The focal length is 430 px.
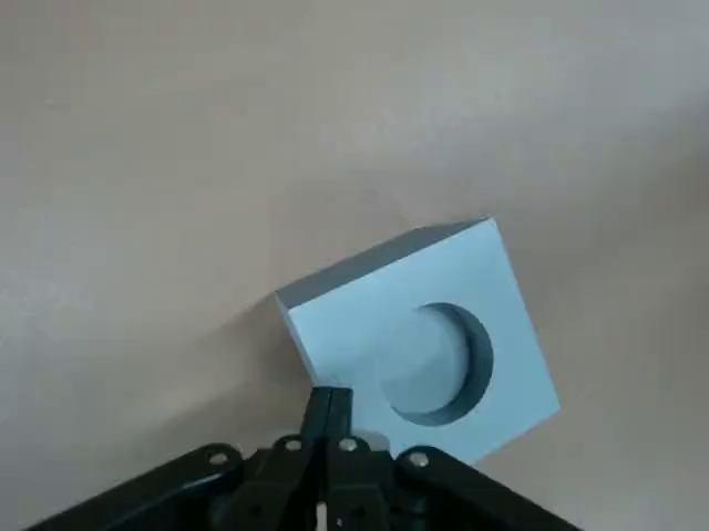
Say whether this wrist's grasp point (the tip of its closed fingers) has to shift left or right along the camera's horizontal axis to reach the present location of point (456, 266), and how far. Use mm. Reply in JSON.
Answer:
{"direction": "right", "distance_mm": 47}

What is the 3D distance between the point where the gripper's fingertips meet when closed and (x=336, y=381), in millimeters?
11

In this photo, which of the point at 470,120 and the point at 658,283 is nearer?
the point at 470,120

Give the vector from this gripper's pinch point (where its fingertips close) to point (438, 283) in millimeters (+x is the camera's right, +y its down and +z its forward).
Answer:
(40, -46, 9)

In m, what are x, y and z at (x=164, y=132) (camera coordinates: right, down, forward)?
(-0.093, -0.068, 0.207)

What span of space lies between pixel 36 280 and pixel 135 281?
0.043 meters

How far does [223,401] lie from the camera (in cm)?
22.2

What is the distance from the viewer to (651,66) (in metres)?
0.271

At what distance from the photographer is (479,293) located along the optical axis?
0.170m

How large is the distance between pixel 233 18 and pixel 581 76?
0.204 m

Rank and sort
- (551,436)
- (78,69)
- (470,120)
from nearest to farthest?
(78,69) < (470,120) < (551,436)

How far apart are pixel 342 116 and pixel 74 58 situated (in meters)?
0.128

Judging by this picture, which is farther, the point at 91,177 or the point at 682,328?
the point at 682,328

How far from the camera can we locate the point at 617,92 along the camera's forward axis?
0.872 ft

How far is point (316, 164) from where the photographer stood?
0.225 meters

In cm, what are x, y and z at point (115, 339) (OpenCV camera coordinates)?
(-11.7, 3.3, 20.8)

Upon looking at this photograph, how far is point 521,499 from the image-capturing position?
88mm

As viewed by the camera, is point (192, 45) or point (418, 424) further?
point (192, 45)

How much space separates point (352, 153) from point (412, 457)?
16.7 centimetres

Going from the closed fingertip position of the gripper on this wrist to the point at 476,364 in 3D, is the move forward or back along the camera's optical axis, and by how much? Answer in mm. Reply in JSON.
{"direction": "forward", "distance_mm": 25}

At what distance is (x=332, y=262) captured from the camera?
0.231 m

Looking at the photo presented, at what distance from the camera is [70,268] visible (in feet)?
0.661

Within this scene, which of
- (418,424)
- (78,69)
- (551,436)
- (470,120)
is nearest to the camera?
(418,424)

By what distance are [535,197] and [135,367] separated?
0.240 metres

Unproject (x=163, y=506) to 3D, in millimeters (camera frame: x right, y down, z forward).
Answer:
(-40, 49, 89)

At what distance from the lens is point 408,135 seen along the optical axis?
9.30 inches

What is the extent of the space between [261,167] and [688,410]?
325mm
